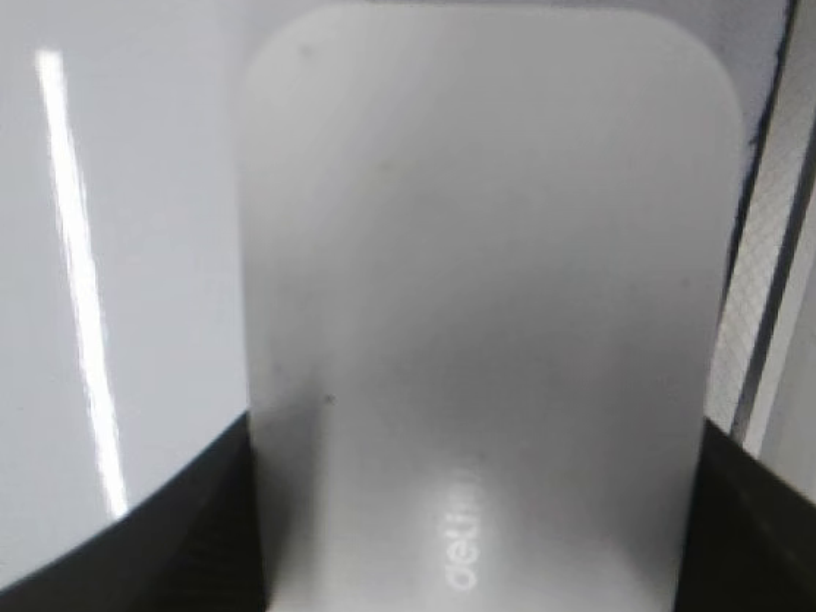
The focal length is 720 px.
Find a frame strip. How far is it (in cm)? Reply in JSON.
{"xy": [799, 264], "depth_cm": 16.6}
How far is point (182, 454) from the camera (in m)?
0.203
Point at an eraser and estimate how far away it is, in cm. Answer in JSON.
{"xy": [482, 324], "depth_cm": 9.0}
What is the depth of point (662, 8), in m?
0.151
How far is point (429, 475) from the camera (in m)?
0.096
